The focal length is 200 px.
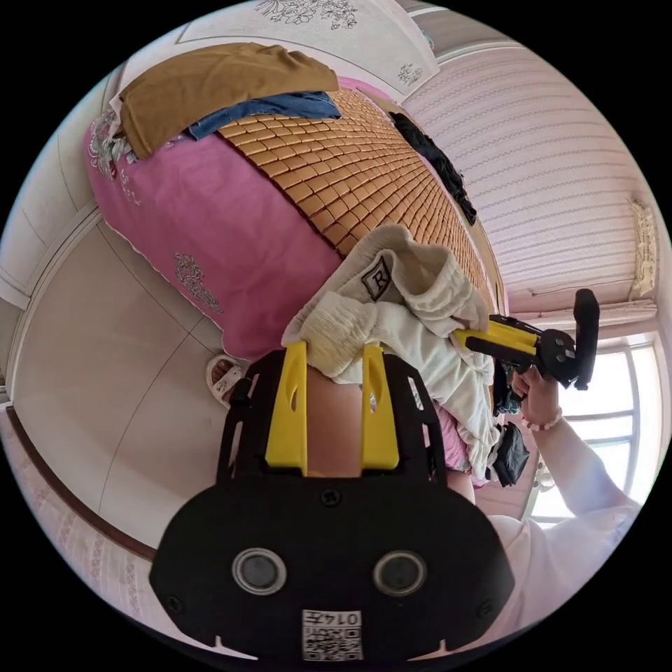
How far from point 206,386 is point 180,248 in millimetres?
480

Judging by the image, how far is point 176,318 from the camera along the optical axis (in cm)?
47.6

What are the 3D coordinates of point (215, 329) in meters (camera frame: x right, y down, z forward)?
(-0.392, -0.043, 0.557)

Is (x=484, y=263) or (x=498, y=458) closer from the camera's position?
(x=498, y=458)

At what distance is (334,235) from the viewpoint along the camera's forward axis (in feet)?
0.730

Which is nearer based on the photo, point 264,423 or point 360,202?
point 264,423

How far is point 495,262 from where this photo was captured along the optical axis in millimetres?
1417

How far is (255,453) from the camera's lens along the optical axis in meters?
0.060

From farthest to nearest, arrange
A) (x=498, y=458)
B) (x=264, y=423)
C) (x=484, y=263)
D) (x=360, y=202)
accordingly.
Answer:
(x=484, y=263) → (x=498, y=458) → (x=360, y=202) → (x=264, y=423)

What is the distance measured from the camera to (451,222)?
1.887ft

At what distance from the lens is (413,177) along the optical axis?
0.438m

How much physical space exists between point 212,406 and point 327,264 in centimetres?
58.3

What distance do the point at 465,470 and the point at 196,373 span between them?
0.990m

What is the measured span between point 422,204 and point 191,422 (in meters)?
0.931

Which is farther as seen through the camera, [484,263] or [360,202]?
[484,263]

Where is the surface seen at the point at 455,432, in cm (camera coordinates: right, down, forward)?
(29.3, 22.3, 41.1)

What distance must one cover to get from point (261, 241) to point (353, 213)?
0.497 feet

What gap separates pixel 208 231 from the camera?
0.158 metres

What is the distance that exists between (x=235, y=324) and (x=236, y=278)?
0.079 m

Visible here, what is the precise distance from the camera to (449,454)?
0.441 m

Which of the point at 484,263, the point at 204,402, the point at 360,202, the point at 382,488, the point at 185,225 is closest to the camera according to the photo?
the point at 382,488

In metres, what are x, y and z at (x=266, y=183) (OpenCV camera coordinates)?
(-0.082, -0.182, 0.173)

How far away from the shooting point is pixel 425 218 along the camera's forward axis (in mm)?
421
